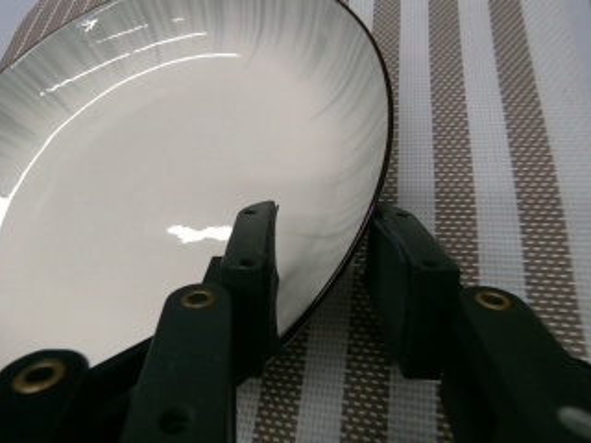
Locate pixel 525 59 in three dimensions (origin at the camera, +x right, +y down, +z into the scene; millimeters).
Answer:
(80, -56, 140)

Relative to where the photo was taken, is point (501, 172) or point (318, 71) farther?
point (318, 71)

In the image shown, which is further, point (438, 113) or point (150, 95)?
point (150, 95)

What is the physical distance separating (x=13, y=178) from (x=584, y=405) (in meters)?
0.212

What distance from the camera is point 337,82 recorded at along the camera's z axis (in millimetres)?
135

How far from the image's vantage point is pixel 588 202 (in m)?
0.112

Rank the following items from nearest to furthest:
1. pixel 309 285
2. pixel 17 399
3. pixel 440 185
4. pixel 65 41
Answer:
1. pixel 17 399
2. pixel 309 285
3. pixel 440 185
4. pixel 65 41

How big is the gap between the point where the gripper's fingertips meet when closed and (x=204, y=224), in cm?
4.7

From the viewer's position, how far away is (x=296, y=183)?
12.9 cm

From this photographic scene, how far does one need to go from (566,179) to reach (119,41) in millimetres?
180

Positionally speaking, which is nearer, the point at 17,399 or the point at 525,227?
the point at 17,399

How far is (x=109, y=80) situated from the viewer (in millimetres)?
180

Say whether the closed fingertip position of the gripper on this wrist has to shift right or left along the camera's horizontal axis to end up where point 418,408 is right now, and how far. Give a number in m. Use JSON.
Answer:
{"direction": "right", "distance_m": 0.025}

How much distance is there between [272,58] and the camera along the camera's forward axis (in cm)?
16.1

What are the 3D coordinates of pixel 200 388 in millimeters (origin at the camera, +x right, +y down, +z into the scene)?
(-12, 22, 51)

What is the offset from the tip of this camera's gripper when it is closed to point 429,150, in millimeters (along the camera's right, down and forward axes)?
(37, -30, 20)

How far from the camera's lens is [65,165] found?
0.178 metres

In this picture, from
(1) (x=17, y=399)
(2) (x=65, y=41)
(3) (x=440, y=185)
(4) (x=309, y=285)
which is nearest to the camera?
(1) (x=17, y=399)

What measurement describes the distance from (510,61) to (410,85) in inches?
1.36

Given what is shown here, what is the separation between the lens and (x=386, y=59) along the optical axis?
15.7 centimetres

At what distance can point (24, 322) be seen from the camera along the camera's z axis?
14.3 centimetres

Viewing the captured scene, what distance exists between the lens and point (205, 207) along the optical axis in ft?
0.468

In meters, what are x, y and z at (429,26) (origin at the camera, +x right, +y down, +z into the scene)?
(0.053, -0.078, 0.160)

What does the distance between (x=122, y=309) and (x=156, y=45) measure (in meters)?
0.118

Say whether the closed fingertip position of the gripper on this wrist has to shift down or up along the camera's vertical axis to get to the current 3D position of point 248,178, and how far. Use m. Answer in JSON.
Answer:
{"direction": "up", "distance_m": 0.022}

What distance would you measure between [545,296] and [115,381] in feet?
0.329

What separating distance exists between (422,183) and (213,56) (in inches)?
4.20
